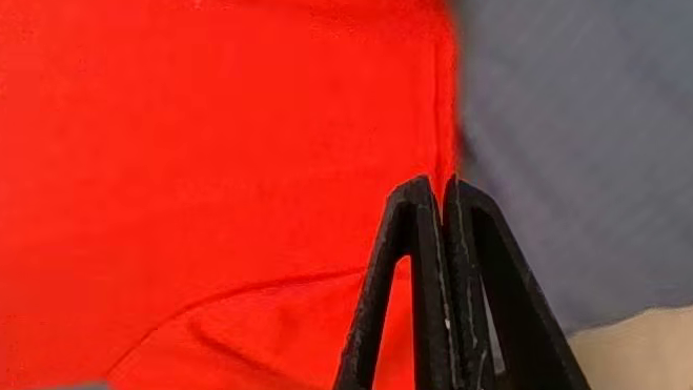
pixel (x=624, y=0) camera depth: 9 inches
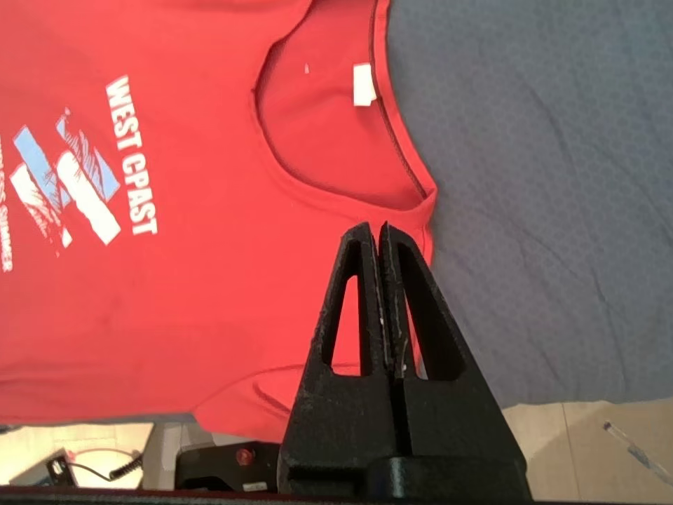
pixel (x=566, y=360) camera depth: 12 inches
